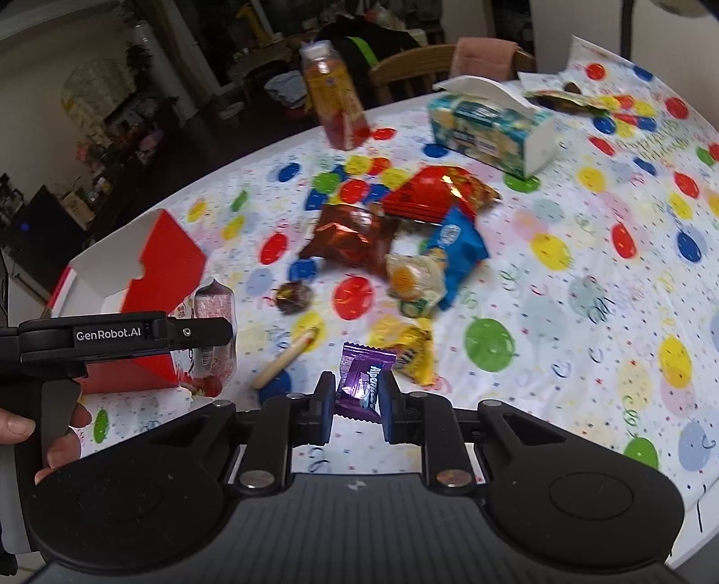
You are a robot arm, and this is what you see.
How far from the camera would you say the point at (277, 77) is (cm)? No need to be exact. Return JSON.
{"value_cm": 219}
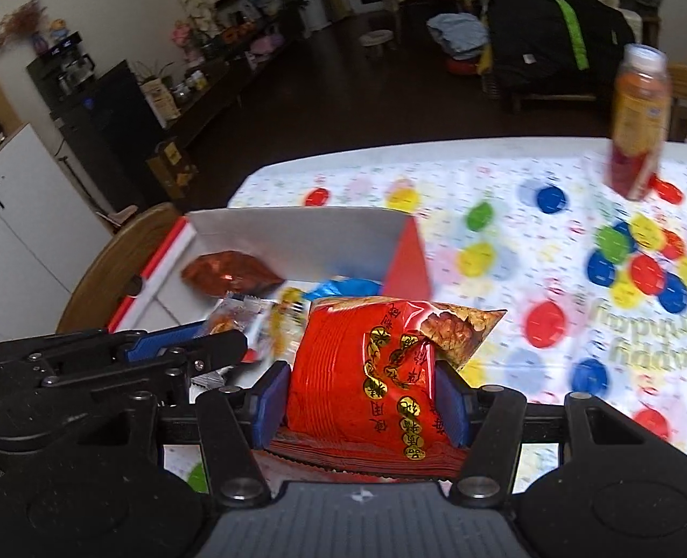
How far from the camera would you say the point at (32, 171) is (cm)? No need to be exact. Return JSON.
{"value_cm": 143}
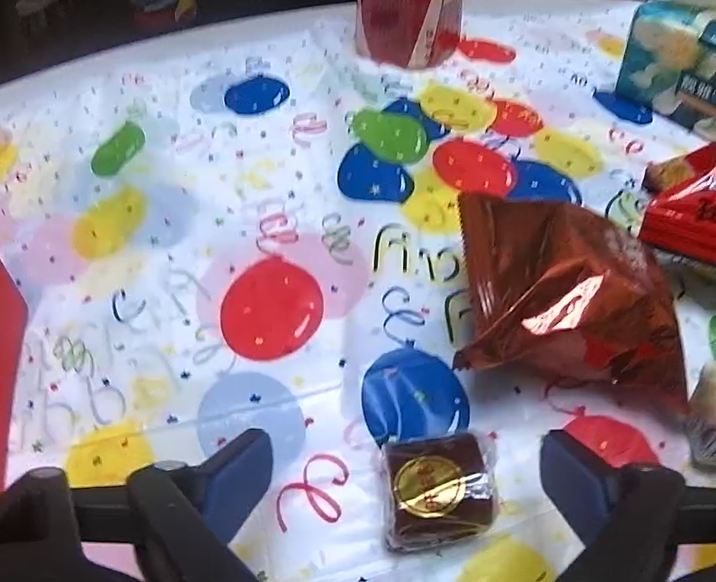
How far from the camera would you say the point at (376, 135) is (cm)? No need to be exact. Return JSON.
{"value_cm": 30}
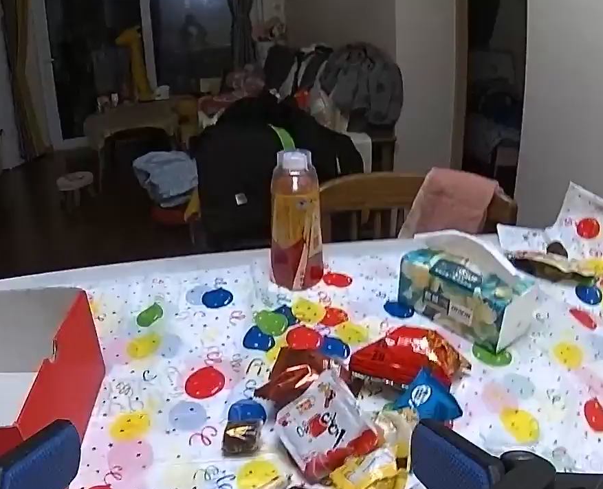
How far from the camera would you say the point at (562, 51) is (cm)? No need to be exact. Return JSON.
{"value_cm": 109}
